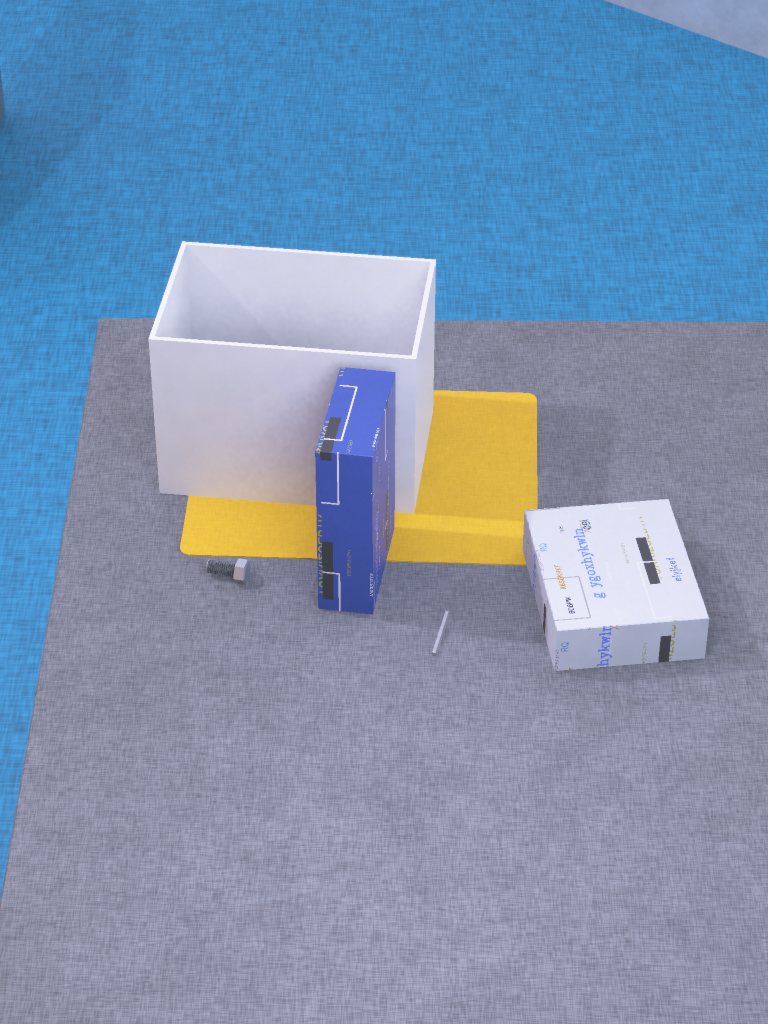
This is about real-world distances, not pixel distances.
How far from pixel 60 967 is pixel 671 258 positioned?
2.86 m

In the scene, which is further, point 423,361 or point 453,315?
point 453,315

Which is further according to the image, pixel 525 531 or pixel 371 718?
pixel 525 531

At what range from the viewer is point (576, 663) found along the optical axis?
8.700 feet

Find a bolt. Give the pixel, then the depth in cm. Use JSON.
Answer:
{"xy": [230, 569], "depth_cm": 276.1}

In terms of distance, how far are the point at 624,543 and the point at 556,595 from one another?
0.388ft

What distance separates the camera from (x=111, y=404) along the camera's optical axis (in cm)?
302.8

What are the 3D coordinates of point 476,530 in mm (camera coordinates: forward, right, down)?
(2839, 106, 21)

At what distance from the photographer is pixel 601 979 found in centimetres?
232.8

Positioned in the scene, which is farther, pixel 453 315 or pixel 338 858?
pixel 453 315

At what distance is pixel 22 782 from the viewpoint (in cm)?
252.8

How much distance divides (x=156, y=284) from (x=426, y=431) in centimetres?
197.2

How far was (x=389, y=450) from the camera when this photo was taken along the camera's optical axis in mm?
2721

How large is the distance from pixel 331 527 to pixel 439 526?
0.735ft

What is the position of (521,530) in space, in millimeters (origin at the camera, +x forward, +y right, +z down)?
(2839, 158, 21)

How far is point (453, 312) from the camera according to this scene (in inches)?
186.88

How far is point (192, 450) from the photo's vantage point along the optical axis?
9.333 ft

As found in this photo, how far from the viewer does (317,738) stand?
2578 mm
